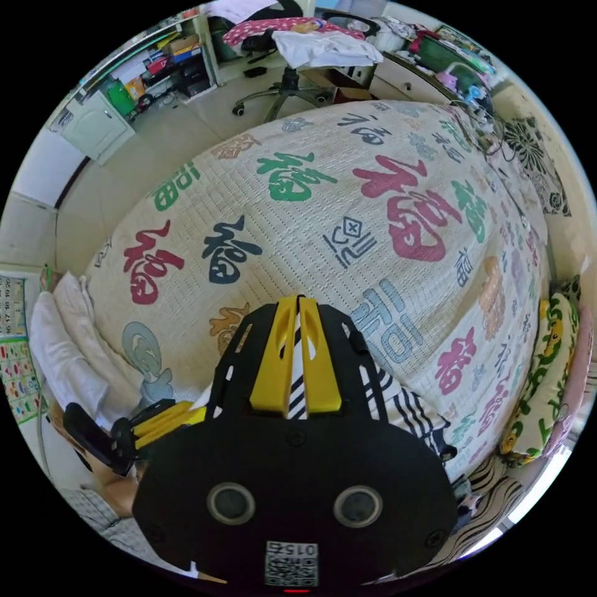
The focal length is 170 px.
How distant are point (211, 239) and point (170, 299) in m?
0.059

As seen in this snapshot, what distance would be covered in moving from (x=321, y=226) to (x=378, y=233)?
0.046m

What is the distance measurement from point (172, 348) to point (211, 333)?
0.132 ft

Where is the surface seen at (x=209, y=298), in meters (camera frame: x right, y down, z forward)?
(-0.067, -0.004, 0.119)

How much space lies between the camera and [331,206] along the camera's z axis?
4.79 inches

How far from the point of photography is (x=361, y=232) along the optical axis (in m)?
0.123

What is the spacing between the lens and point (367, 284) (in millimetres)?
123

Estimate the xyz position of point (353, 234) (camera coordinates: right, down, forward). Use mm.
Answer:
(40, -52, 123)

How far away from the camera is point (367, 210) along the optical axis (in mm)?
123

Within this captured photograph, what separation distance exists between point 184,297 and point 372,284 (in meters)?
0.143

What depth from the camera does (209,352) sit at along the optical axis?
4.60 inches

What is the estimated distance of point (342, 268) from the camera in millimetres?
123

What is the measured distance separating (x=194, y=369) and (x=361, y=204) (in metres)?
0.187

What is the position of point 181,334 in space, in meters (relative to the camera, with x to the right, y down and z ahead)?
(-0.092, 0.024, 0.116)

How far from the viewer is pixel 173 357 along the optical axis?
0.116 m

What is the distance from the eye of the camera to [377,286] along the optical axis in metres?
0.123

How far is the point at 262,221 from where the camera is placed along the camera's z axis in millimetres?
121
